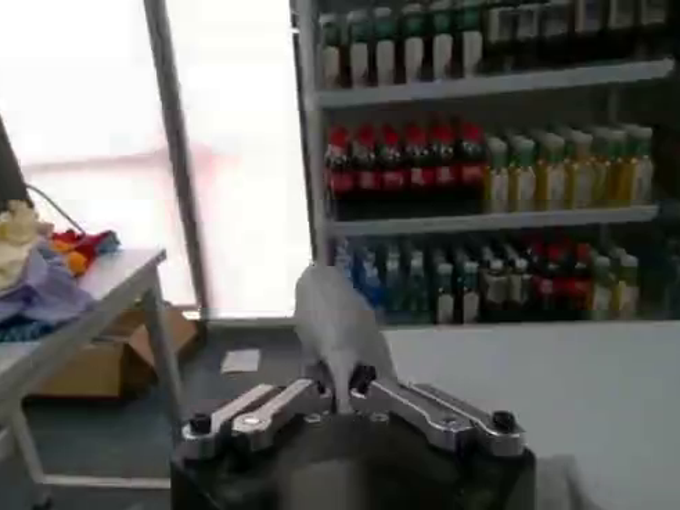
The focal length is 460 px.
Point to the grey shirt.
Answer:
[337,322]

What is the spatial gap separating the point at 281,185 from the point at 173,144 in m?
0.485

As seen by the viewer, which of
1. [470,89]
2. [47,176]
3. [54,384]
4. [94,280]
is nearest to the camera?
[94,280]

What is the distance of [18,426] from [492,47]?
5.273ft

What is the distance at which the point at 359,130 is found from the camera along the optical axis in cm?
138.7

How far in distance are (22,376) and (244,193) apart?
4.794ft

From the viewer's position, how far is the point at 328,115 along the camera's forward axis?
1.573 meters

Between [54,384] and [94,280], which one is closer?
[94,280]

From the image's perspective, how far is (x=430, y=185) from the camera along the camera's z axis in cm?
128.8

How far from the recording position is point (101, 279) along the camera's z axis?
0.834 m

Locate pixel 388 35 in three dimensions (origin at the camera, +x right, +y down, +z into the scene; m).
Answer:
(0.124, -0.572, 1.205)

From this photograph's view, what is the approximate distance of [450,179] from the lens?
4.166 ft

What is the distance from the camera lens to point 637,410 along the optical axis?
0.419 m

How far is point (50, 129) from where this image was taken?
195.5 centimetres

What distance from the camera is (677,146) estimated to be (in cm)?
119.4

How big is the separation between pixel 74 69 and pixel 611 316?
2.196m

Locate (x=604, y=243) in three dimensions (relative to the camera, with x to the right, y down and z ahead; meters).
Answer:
(0.806, -0.036, 1.446)
